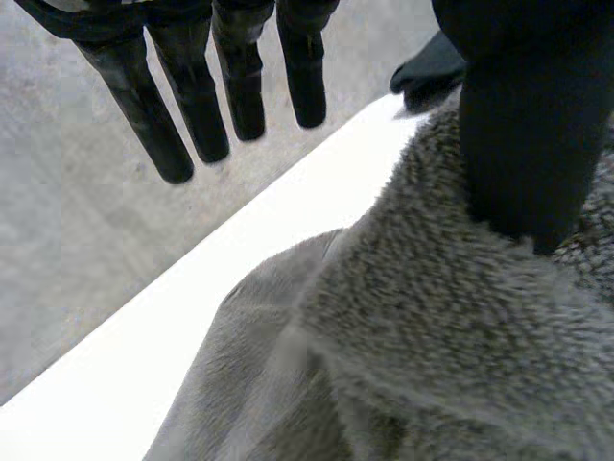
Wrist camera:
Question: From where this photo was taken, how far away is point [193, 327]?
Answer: 36.9 centimetres

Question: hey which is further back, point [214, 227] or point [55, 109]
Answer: Point [214, 227]

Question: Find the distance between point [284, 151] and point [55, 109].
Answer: 38.1 centimetres

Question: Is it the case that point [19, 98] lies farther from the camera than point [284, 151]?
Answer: No

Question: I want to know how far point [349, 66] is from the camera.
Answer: 84.9 centimetres

